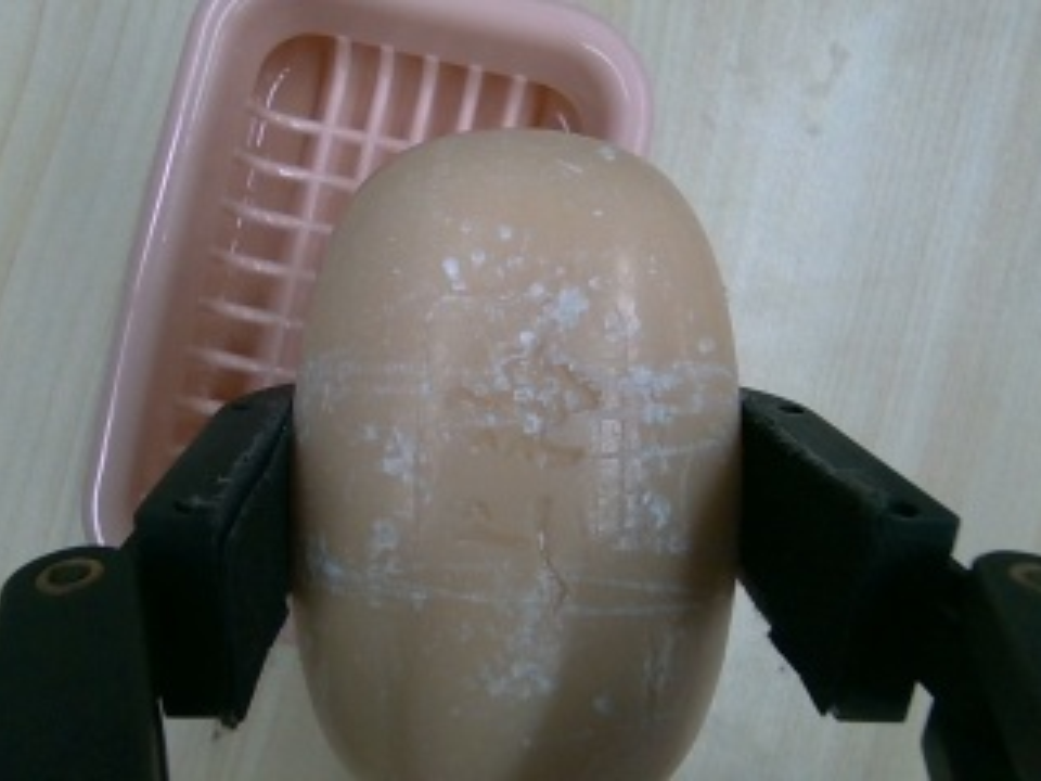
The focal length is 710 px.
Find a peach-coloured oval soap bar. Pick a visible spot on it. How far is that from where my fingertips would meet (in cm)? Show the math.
Where the fingertips would meet: pixel (506, 437), depth ~ 11.4 cm
Peach-coloured oval soap bar: pixel (515, 499), depth ~ 7.5 cm
Forward = object depth - fingertip depth = 7.5 - 11.4 = -3.9 cm
Right of the fingertips ~ -0.2 cm
Down from the fingertips ~ 0.4 cm
Distance = sqrt(forward**2 + right**2 + down**2) = sqrt((-3.9)**2 + (-0.2)**2 + 0.4**2) = 3.9 cm
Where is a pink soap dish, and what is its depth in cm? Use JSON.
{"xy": [323, 82], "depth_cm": 14.3}
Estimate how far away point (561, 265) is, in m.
0.08
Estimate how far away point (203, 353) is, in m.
0.14
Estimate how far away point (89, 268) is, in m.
0.15
